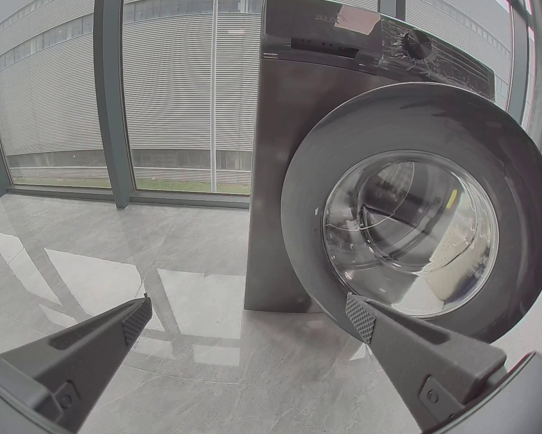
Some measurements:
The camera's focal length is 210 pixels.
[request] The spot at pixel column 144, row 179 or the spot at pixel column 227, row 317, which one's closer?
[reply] the spot at pixel column 227, row 317
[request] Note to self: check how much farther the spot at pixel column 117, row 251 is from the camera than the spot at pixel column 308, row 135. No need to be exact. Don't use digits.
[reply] four hundred fifty-seven millimetres
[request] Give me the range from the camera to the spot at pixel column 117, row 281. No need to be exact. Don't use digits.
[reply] six hundred seventy-four millimetres
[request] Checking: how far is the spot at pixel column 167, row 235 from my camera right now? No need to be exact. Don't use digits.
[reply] nine hundred sixty-three millimetres
